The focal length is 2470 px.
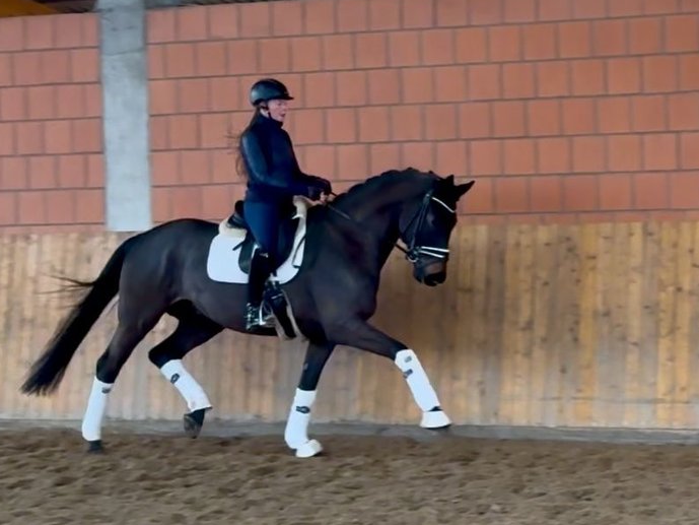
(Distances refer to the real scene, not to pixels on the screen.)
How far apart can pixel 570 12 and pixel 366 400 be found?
8.07 ft

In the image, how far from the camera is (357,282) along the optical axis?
494 inches

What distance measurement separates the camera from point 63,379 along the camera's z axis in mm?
14822

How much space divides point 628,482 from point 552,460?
1038 mm

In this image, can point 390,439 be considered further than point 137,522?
Yes

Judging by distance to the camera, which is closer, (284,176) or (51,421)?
(284,176)

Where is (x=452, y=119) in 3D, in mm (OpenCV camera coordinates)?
(588, -813, 14055)

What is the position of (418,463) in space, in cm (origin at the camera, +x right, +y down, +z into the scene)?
(33, 97, 1196)

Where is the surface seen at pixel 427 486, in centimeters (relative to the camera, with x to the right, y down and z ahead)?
(35, 100, 1106)

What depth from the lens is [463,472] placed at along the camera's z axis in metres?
11.5

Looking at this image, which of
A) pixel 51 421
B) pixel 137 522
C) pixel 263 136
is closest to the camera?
pixel 137 522

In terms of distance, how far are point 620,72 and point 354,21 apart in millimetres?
1743

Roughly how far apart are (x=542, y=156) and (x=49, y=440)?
10.4 ft

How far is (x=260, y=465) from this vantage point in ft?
39.8

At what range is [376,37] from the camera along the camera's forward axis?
1429 cm

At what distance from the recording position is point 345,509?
10.5 metres

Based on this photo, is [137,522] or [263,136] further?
[263,136]

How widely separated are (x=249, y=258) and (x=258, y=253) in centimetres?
9

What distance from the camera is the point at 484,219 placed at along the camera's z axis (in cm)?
1399

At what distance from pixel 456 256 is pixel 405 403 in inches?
35.3

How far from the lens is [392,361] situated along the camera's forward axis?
13223mm

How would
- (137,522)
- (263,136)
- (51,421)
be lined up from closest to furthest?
(137,522), (263,136), (51,421)

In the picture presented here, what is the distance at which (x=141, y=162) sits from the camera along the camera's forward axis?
49.6ft
